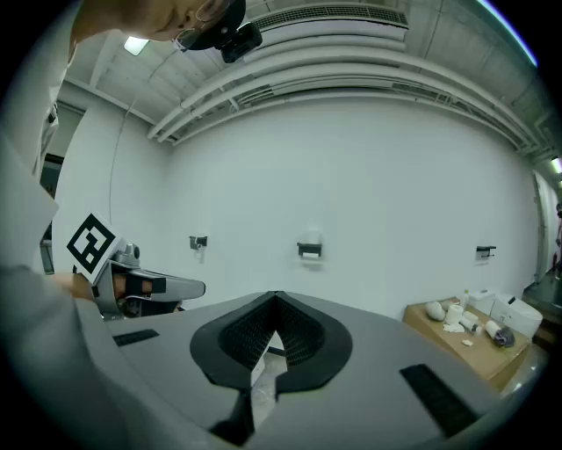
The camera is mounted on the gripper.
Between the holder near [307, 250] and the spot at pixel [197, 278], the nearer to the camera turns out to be the holder near [307, 250].
